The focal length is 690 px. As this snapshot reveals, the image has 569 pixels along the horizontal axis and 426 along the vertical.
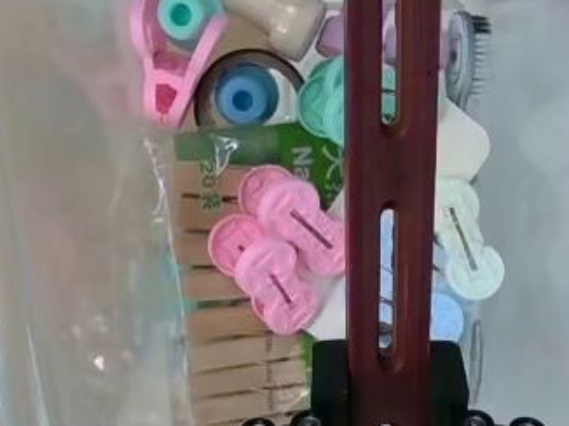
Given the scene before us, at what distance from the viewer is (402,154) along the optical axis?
151 millimetres

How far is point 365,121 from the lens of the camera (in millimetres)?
150

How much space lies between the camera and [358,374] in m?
0.158

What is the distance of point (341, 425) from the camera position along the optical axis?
0.497ft

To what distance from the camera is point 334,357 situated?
0.535 feet

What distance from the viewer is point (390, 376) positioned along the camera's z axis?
15.8cm

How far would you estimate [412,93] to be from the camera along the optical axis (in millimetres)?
150
